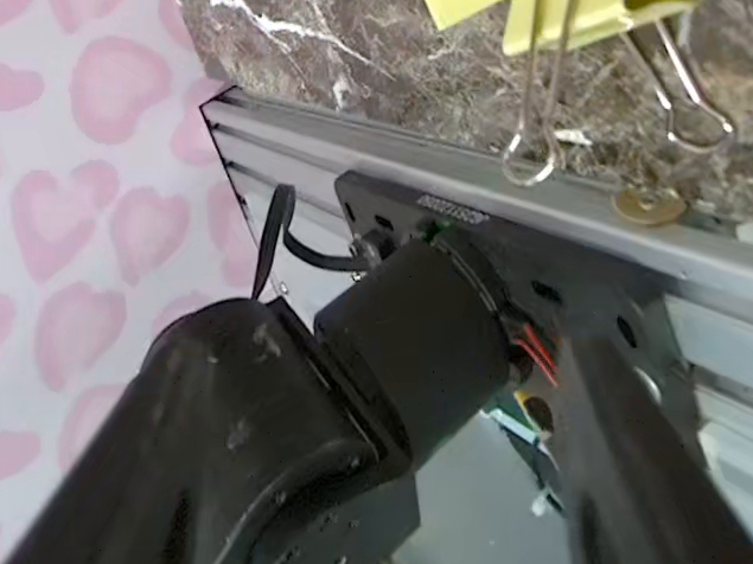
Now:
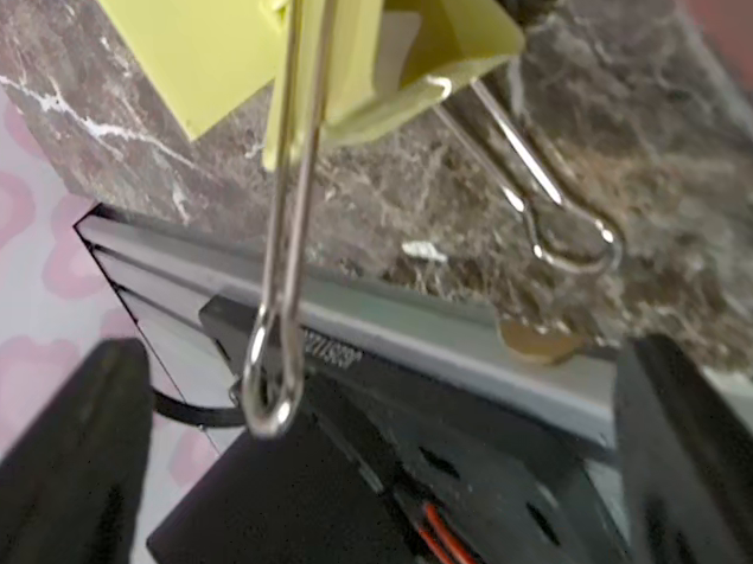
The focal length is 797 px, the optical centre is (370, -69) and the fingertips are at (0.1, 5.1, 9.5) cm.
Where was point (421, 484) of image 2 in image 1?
[523, 311]
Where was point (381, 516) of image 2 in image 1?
[491, 329]
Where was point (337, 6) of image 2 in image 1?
out of view
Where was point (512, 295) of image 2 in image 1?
[639, 170]
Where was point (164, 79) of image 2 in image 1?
out of view
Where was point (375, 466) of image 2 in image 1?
[492, 292]
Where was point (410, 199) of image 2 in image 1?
[574, 98]
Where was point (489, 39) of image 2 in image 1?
out of view
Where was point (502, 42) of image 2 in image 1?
out of view
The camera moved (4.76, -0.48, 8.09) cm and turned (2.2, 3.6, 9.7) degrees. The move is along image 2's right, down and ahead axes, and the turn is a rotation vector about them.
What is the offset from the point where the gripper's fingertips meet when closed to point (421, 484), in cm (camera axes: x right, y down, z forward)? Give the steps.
Match in image 1: (523, 311)
Lens distortion: small
With the camera's turn undone = (523, 311) rotated by (-2.2, -3.6, -9.7) degrees = (539, 317)
Shift in y = 317 - 484 = -167 px
Pixels from centre = 317 - (-69) = 386 px
Depth = (focal length * move down - pixels from centre * move ahead) / shift = (797 * (-0.48) - 386 * 8.09) / (-167) = (-382.56 - 3122.74) / (-167) = -3505.3 / (-167) = 21.0 cm
Right of the camera: about 1.3 cm
Down from the camera: about 13.6 cm
Offset = (right, down, depth) - fingertips = (1.3, 13.6, 21.0) - (0.1, 5.1, 9.5) = (1.2, 8.5, 11.5) cm
Would the fingertips close on that exact spot? no
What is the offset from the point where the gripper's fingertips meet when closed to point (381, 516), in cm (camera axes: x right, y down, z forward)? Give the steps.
Match in image 1: (491, 329)
Lens distortion: small
With the camera's turn undone = (491, 329) rotated by (-2.2, -3.6, -9.7) degrees = (511, 341)
Shift in y = 341 - 516 = -175 px
Pixels from centre = 341 - (-69) = 410 px
Depth = (focal length * move down - pixels from centre * move ahead) / shift = (797 * (-0.48) - 410 * 8.09) / (-175) = (-382.56 - 3316.9) / (-175) = -3699.46 / (-175) = 21.1 cm
Right of the camera: about 0.3 cm
Down from the camera: about 14.4 cm
Offset = (right, down, depth) - fingertips = (0.3, 14.4, 21.1) - (0.1, 5.1, 9.5) = (0.2, 9.3, 11.6) cm
Would the fingertips close on that exact spot? no
